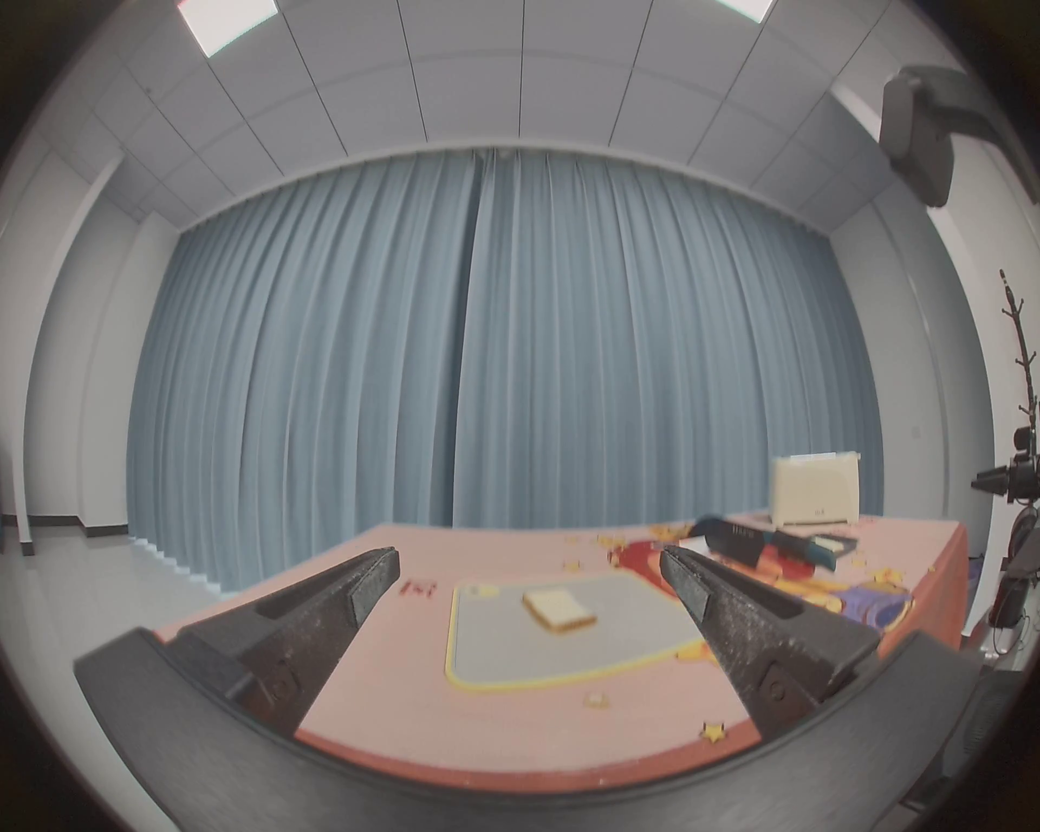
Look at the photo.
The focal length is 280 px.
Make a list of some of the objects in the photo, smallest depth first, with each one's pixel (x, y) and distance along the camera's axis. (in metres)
- bread slice: [556, 609], 0.271 m
- blue curtain: [493, 338], 1.253 m

